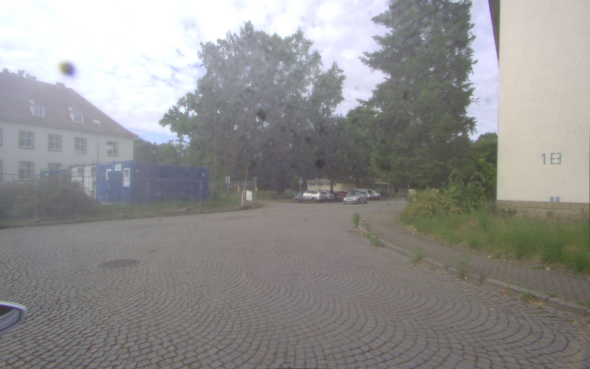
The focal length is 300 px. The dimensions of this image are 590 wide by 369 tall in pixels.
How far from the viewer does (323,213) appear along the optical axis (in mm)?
20349

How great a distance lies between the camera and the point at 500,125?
45.9ft

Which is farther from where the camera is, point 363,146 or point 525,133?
point 363,146

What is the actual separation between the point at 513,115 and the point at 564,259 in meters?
10.3

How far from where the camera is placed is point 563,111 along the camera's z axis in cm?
1268

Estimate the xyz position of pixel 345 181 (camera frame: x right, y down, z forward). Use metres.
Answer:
(11.49, -1.94, 68.74)

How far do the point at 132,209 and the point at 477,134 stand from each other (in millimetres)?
21320

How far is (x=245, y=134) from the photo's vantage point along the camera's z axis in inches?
1526

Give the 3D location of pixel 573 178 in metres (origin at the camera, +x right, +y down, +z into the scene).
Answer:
(11.54, -0.45, 12.50)

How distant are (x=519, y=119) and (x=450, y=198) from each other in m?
4.98

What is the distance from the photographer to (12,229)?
430 inches

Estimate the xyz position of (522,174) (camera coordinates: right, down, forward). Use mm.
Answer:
(10181, -654, 13504)

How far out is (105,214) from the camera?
52.8ft

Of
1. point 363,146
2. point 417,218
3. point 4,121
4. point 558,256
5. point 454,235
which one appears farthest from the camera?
point 363,146

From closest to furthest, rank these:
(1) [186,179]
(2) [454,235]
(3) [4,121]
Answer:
(2) [454,235] → (1) [186,179] → (3) [4,121]

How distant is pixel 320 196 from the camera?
4019cm

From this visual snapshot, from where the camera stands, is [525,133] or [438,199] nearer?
[438,199]

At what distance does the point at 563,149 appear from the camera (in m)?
12.7

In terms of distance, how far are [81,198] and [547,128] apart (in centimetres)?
2180

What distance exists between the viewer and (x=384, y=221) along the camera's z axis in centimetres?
1513

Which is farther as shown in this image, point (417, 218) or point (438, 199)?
point (438, 199)

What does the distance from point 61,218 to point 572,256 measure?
1834cm

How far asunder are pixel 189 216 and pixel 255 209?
6577 millimetres
